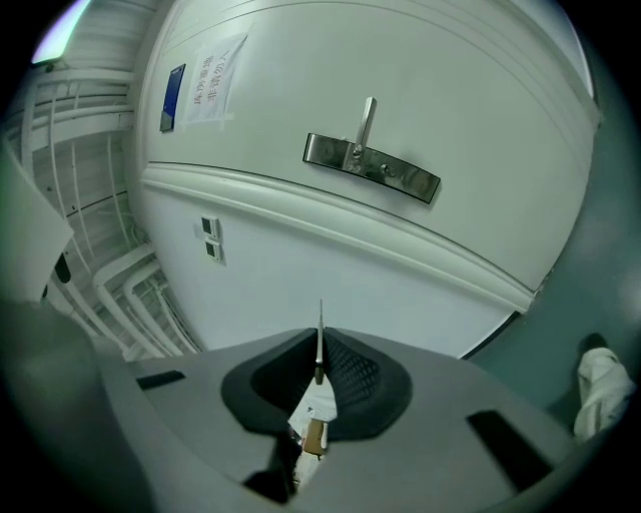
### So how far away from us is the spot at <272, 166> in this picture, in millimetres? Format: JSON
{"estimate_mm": 356}

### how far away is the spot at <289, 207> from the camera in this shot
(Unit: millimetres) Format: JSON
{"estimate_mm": 388}

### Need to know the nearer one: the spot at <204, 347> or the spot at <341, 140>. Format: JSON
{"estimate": "spot at <341, 140>"}

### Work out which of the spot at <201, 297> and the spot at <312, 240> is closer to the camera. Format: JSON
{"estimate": "spot at <312, 240>"}

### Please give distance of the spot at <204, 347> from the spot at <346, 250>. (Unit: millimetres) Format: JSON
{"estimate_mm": 2455}

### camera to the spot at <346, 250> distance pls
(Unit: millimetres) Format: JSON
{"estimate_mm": 429}

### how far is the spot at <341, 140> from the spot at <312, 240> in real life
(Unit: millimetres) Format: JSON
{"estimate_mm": 268}

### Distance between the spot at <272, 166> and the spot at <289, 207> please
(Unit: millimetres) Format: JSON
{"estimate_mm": 120}

